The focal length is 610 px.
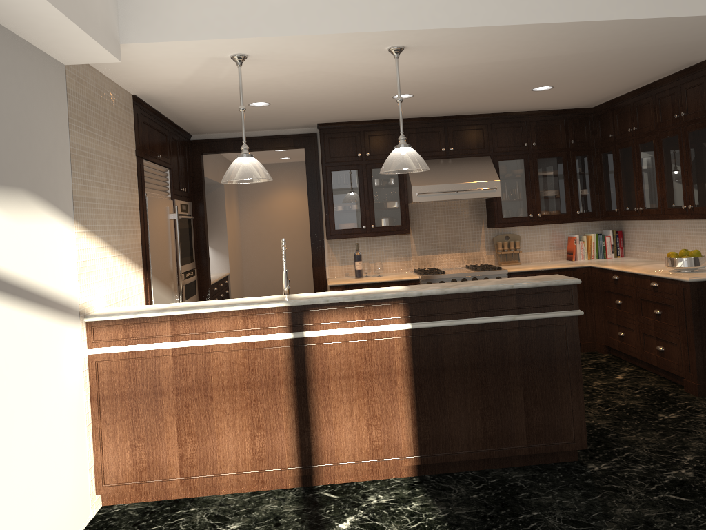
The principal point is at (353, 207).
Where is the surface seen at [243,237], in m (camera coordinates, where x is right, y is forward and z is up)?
(-1.85, 10.25, -0.50)

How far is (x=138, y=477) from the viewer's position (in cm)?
342

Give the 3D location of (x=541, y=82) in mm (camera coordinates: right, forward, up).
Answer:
(1610, 5196, 1066)

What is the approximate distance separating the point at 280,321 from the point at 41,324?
1.22 metres

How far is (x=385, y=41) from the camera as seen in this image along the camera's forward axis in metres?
3.68

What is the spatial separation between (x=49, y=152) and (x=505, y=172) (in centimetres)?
479

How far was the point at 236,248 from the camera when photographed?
963cm

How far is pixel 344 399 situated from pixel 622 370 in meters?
3.26

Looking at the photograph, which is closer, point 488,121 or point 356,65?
point 356,65

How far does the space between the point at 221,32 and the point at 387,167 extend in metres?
1.24

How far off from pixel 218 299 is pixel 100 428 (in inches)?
170

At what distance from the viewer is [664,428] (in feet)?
13.3

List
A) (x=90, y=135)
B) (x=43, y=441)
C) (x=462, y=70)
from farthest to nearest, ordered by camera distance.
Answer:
1. (x=462, y=70)
2. (x=90, y=135)
3. (x=43, y=441)

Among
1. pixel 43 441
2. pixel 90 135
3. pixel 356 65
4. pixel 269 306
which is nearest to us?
pixel 43 441

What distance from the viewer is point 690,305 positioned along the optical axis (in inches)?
185

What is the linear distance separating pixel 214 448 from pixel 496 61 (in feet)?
10.3

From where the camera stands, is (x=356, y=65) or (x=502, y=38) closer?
(x=502, y=38)

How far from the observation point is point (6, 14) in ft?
8.44

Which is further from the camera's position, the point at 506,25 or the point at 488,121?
the point at 488,121

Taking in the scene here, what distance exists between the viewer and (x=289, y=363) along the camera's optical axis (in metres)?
3.48

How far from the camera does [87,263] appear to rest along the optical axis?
3.49 metres

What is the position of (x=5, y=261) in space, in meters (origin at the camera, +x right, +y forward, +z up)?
(-1.48, 2.58, -0.23)

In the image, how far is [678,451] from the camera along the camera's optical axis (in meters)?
3.67
